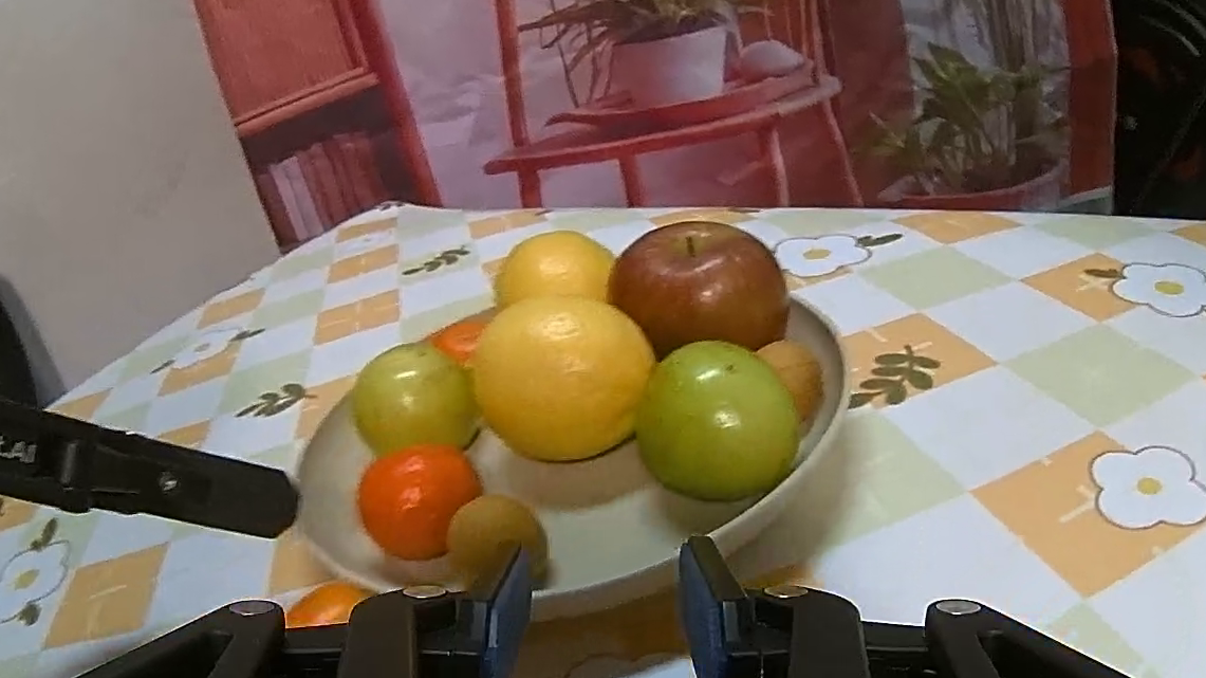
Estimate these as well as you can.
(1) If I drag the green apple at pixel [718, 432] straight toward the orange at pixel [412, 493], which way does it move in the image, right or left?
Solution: left
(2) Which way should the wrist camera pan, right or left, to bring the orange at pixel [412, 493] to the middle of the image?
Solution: left
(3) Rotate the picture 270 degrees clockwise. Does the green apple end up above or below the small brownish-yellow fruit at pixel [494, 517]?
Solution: above
